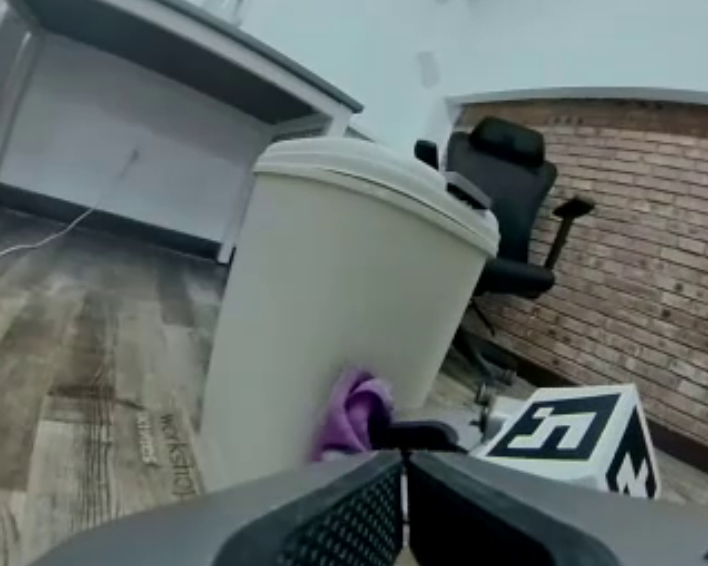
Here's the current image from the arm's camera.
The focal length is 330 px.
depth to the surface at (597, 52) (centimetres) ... 118.5
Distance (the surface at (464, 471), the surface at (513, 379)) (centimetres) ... 131.3
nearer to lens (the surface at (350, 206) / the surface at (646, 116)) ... surface at (350, 206)
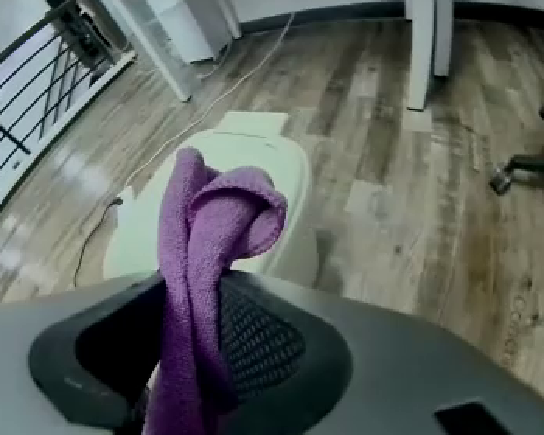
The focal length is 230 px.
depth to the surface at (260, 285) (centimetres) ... 9.9
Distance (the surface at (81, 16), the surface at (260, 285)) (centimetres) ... 306.3
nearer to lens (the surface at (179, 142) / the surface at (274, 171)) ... surface at (274, 171)
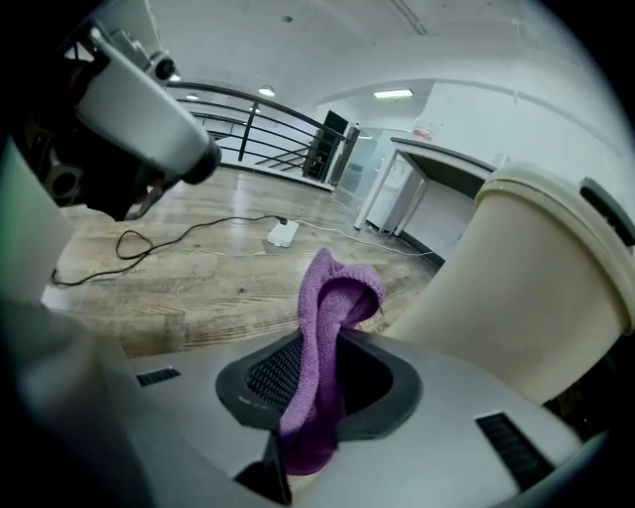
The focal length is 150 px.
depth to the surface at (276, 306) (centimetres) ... 34.9
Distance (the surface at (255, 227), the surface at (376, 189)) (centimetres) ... 88.7
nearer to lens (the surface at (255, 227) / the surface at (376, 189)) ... surface at (255, 227)
